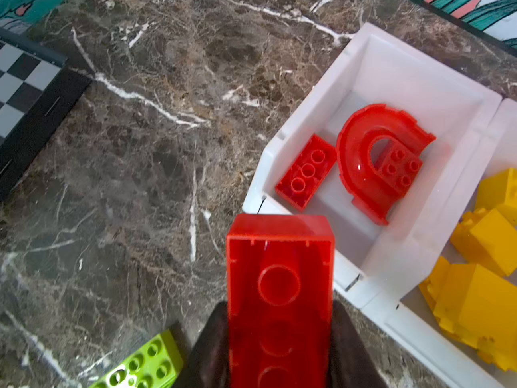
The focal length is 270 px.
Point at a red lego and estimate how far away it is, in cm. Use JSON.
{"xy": [279, 247], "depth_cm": 7.8}
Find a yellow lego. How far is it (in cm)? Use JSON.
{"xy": [514, 192], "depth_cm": 21.3}
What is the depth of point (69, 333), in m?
0.24
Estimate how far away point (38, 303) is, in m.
0.25
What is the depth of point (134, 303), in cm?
24.3
